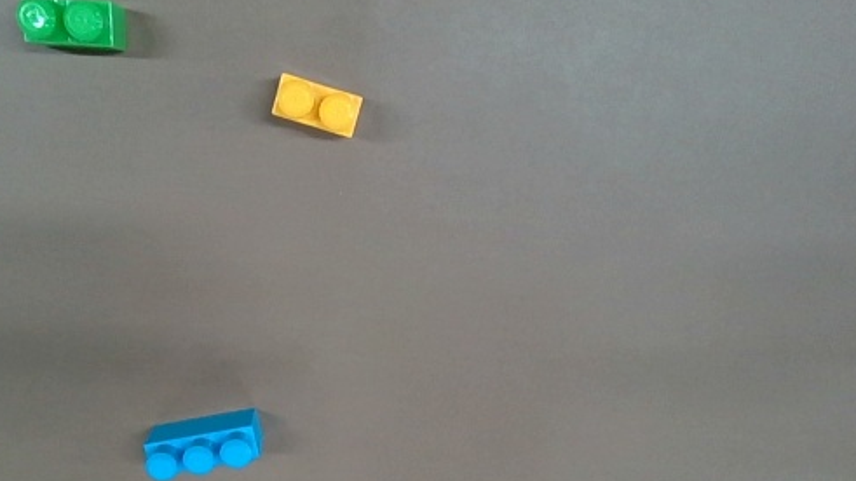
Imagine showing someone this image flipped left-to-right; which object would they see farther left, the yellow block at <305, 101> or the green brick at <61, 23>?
the yellow block
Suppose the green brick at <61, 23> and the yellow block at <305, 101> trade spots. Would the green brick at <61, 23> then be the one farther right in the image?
yes
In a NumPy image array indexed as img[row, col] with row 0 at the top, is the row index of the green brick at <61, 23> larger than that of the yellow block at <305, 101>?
no
